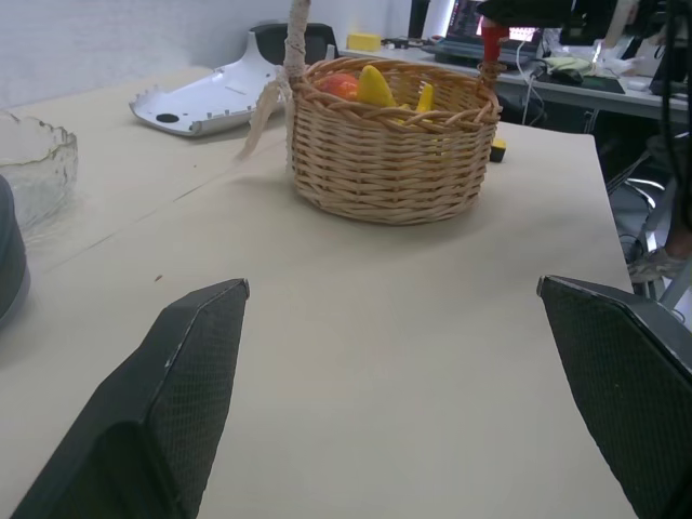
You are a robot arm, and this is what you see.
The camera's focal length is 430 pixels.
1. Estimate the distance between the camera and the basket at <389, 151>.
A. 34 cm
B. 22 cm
A. 34 cm
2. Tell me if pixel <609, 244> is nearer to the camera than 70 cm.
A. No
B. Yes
B. Yes
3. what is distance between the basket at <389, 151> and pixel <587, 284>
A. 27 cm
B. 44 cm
A. 27 cm
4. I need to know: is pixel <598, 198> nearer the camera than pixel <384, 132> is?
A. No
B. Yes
A. No
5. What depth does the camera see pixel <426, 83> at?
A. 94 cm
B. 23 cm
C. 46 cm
C. 46 cm
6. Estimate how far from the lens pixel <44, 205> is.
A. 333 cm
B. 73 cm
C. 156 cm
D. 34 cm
D. 34 cm
